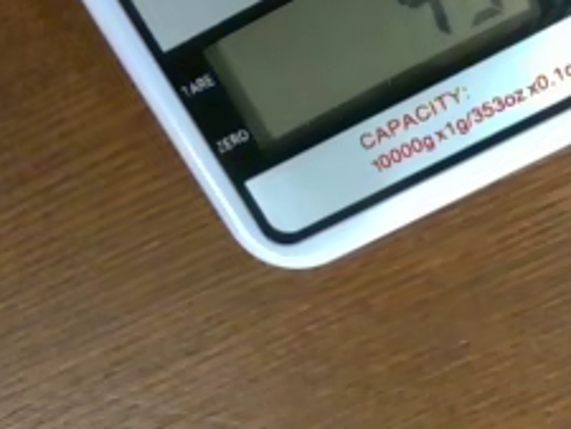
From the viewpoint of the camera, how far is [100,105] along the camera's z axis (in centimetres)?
16.7

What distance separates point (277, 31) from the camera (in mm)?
139

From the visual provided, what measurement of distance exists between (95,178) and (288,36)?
5.3 cm

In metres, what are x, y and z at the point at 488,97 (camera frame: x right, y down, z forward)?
(0.035, -0.020, 0.139)

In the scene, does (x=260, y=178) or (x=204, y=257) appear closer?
(x=260, y=178)

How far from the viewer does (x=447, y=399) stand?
0.170 m

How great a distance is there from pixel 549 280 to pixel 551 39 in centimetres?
5.1

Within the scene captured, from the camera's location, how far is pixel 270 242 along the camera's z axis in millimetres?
151

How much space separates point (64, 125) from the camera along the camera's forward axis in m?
0.169

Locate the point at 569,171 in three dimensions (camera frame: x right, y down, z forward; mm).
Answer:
(55, -9, 155)

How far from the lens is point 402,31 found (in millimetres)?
137

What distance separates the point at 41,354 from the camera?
0.595 ft

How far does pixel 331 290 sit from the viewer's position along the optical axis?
168 mm

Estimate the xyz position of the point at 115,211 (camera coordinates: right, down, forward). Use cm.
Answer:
(-3.2, 0.0, 17.1)

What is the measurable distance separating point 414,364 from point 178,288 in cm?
5.1

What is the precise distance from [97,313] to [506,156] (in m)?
0.090

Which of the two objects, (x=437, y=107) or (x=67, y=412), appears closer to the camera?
(x=437, y=107)

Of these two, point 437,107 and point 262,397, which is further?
point 262,397

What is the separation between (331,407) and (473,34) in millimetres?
84

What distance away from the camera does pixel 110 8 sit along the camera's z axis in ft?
0.459

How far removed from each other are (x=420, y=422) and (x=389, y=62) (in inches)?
3.08
